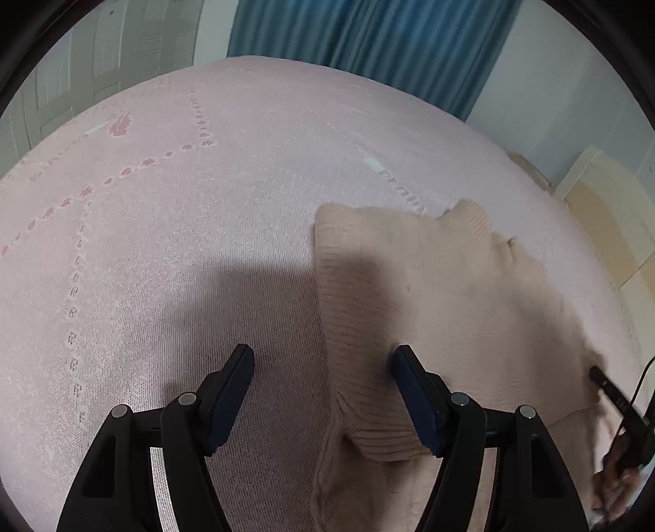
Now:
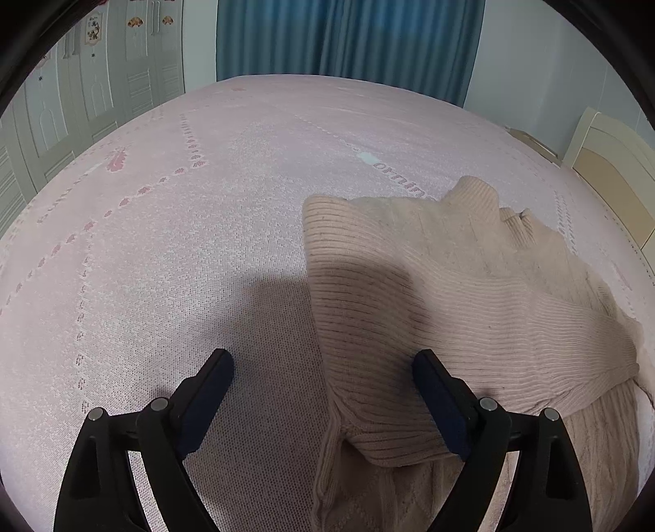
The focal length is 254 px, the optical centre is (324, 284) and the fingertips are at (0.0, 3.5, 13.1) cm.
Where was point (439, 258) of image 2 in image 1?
[432, 275]
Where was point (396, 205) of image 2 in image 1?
[399, 220]
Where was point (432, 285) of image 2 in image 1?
[424, 298]
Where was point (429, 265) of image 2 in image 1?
[423, 280]
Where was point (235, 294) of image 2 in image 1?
[243, 286]
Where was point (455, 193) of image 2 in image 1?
[453, 214]
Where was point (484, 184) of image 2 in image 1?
[480, 209]
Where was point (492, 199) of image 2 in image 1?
[485, 224]
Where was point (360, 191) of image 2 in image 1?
[365, 198]
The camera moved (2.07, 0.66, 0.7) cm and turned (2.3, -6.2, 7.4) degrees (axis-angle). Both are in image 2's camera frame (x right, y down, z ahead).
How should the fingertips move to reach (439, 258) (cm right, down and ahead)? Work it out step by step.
Match in image 1: (432, 275)
Lens distortion: small
With the camera's turn undone = (432, 275) rotated by (-2.3, 6.2, -7.4) degrees = (464, 269)
Parallax in x = 464 - 439 = 25 px
Pixels from centre = 464 - 324 = 140 px
Depth = (focal length × move right - pixels from centre × move ahead) / parallax = (254 × 2.07 - 140 × 0.7) / 25 = (525.78 - 98) / 25 = 427.78 / 25 = 17.1 cm
Right of the camera ≈ 8.4 cm
Down from the camera ≈ -1.8 cm
From the fingertips = (right, down, depth) - fingertips = (8.4, -1.8, 17.1) - (0.0, 3.5, 13.1) = (8.4, -5.3, 4.0) cm
Would the fingertips close on that exact spot? no
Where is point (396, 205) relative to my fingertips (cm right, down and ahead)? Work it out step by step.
Match in image 1: (399, 220)
Lens distortion: small
With the camera's turn undone = (399, 220) rotated by (-2.3, 6.2, -7.4) degrees = (420, 217)
Parallax in x = 420 - 396 = 24 px
Pixels from centre = 420 - 324 = 96 px
Depth = (focal length × move right - pixels from centre × move ahead) / parallax = (254 × 2.07 - 96 × 0.7) / 24 = (525.78 - 67.2) / 24 = 458.58 / 24 = 19.1 cm
Right of the camera ≈ 5.8 cm
Down from the camera ≈ -6.3 cm
From the fingertips = (right, down, depth) - fingertips = (5.8, -6.3, 19.1) - (0.0, 3.5, 13.1) = (5.8, -9.8, 6.0) cm
Would the fingertips close on that exact spot? no
